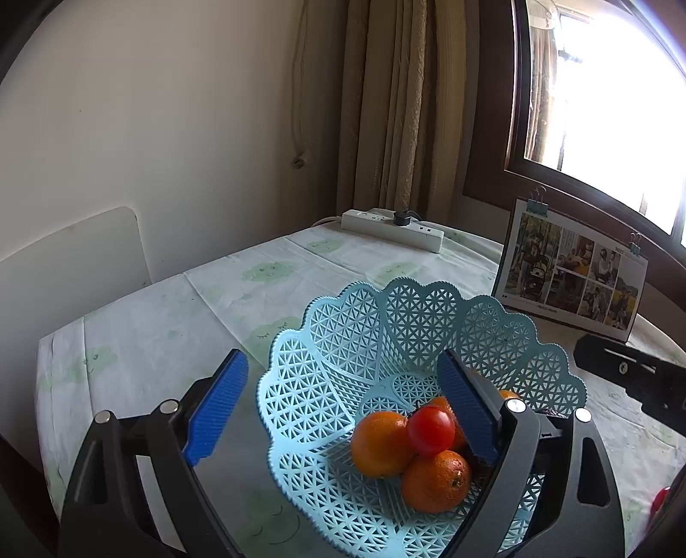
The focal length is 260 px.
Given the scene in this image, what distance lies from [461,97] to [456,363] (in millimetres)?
757

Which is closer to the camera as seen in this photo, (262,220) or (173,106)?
(173,106)

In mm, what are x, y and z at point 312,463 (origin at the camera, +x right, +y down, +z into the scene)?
(-14, 94, 112)

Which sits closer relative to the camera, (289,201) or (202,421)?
(202,421)

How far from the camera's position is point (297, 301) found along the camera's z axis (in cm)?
27.8

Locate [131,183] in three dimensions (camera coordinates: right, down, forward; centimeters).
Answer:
(-44.0, -20.7, 39.7)

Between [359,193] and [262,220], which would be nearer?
[262,220]

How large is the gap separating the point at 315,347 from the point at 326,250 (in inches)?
9.17

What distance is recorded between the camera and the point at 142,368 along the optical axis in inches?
6.66

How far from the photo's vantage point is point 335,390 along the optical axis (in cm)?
17.1

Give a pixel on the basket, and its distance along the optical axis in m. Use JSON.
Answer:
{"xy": [343, 344], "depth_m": 0.193}

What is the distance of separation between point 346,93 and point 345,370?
2.506 feet

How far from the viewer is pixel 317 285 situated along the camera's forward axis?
30.6 centimetres

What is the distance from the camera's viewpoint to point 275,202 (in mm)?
710

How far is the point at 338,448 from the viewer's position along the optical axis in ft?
0.440

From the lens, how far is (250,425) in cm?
15.0

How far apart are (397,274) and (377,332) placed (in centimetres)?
14.7

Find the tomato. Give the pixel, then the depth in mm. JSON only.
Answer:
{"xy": [431, 429], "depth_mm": 108}

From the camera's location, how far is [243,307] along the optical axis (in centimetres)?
25.8
